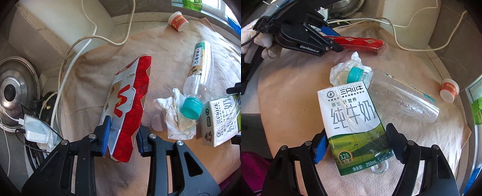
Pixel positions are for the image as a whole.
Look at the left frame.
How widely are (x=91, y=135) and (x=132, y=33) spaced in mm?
344

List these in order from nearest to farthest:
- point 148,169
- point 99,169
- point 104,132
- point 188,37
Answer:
point 104,132 → point 148,169 → point 99,169 → point 188,37

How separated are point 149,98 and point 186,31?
0.925ft

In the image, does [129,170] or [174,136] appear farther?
[129,170]

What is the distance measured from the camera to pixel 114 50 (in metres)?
0.230

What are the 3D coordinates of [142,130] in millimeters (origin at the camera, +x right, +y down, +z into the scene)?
(22, 36, 89)

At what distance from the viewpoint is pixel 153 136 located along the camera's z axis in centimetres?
7.6

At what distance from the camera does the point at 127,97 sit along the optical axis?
0.360 ft

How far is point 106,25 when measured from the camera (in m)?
0.287

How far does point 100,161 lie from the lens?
0.141 meters

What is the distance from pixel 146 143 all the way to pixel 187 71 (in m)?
0.180

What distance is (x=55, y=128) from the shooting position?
0.192 metres

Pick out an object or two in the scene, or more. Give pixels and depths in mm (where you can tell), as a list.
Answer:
- white box (220,122)
- charger block (36,129)
- beige cloth (93,78): 220 mm
- steel pot lid (16,90)

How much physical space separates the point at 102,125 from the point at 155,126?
0.307 feet

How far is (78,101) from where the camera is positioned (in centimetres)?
20.6

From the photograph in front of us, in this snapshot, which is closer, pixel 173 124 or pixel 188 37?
pixel 173 124

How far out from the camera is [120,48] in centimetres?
23.1

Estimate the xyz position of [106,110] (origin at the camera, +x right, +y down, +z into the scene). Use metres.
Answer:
(-0.022, 0.024, 0.145)
